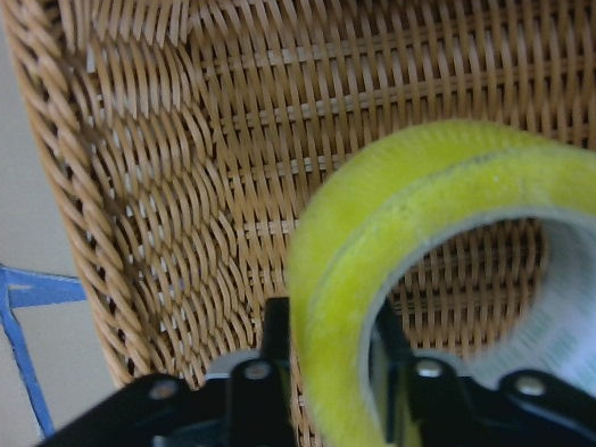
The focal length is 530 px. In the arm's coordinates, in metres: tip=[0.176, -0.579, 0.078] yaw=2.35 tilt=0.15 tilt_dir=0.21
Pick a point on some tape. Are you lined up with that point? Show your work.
Tape: at (437, 180)
Going straight down, the gripper lands at: (329, 329)
Offset right in the picture ≈ 0.027 m
Offset up in the picture ≈ 0.048 m
Picture right, in the arm's axes = (cos(yaw), sin(yaw)) = (cos(2.35), sin(2.35)) = (-0.703, 0.711)
Picture up, in the arm's axes = (-sin(yaw), cos(yaw)) = (-0.711, -0.703)
Move = offset right * picture right + offset up * picture up = 0.027 * (-0.703, 0.711) + 0.048 * (-0.711, -0.703) = (-0.053, -0.015) m
Target = tip + move = (0.176, -0.579) + (-0.053, -0.015) = (0.123, -0.594) m
Length of the move = sqrt((-0.053)^2 + (-0.015)^2) = 0.055 m
Lined up (within 0.02 m)? 0.055 >= 0.02, so no
